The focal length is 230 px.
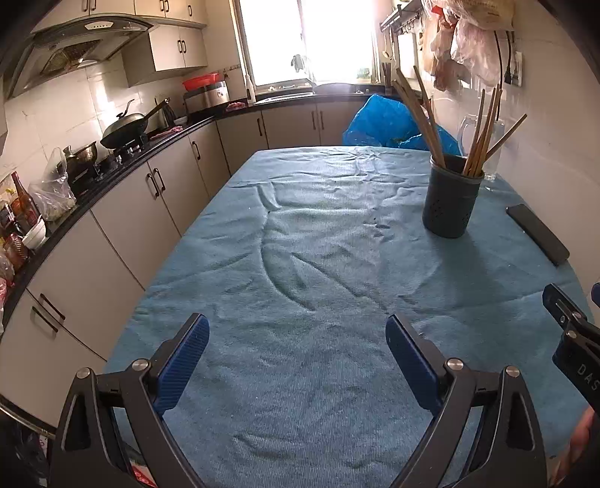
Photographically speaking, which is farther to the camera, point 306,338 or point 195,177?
point 195,177

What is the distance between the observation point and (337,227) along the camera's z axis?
32.5cm

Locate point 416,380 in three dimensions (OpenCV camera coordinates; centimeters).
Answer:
(4.7, 5.1, 7.2)

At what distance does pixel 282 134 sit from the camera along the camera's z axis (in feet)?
4.70

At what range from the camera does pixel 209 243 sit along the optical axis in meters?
0.33

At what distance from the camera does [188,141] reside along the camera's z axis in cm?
114.5

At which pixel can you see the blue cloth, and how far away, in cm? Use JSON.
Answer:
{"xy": [319, 282], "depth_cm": 25.7}

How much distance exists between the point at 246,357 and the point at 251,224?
216mm

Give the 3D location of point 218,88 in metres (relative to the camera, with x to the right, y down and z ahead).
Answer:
(-0.558, -1.134, 1.247)

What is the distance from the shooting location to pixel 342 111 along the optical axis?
1.26m

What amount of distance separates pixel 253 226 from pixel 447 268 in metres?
0.28

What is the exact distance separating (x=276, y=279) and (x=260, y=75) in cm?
217.2

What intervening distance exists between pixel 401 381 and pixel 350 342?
0.06 m

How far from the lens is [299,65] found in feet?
4.36

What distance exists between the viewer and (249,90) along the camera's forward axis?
1473mm

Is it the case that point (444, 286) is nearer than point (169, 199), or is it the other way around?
point (444, 286)

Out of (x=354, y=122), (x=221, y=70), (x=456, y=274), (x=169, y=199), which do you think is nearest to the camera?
(x=456, y=274)

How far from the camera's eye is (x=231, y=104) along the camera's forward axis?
1.56m
